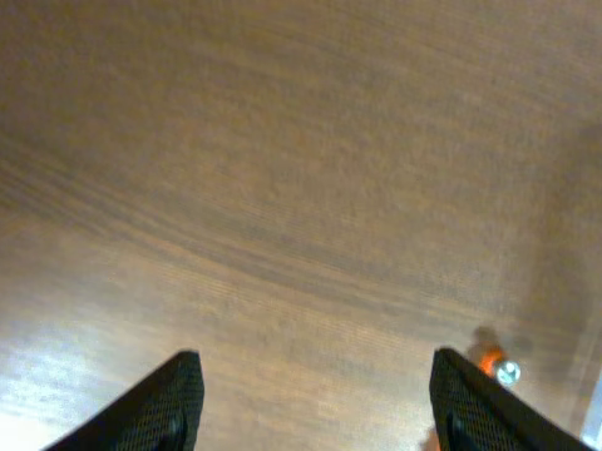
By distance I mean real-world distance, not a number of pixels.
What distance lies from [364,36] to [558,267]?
0.22 meters

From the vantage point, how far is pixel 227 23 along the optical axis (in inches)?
11.32

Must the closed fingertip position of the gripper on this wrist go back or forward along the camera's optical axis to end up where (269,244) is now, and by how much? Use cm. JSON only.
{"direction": "forward", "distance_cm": 20.2}

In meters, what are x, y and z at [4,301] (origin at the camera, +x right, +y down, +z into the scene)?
(-0.216, 0.056, 0.304)

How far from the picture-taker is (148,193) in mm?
297

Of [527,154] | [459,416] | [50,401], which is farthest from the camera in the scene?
[50,401]

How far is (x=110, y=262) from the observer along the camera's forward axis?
301 mm

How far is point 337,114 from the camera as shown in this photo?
290mm

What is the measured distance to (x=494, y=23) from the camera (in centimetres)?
28.2

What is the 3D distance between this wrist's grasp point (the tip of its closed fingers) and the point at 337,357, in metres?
0.22

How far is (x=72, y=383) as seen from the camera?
30.7 centimetres

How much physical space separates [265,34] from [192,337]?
224mm

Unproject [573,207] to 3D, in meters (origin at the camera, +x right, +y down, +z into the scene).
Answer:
(0.201, -0.013, 0.289)

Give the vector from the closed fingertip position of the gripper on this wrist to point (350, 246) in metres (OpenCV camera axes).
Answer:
(0.033, -0.019, 0.200)

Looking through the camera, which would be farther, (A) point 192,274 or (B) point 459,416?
(A) point 192,274

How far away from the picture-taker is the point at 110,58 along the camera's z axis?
291 millimetres

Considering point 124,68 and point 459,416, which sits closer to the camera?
point 459,416

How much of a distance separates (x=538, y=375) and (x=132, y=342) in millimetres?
305

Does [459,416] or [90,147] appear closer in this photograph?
[459,416]

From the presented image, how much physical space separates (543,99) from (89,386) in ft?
1.29

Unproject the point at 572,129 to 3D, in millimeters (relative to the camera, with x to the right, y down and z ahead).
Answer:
(198, -70, 285)

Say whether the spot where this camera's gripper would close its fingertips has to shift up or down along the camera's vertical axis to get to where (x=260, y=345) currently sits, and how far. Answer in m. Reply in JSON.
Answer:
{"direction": "down", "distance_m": 0.054}

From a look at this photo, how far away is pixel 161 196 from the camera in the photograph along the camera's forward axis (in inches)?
11.68

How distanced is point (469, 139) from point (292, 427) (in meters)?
0.25

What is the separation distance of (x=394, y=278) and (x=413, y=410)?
0.335ft

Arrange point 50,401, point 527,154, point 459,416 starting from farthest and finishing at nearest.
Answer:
1. point 50,401
2. point 527,154
3. point 459,416

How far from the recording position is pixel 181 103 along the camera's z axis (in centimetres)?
29.2
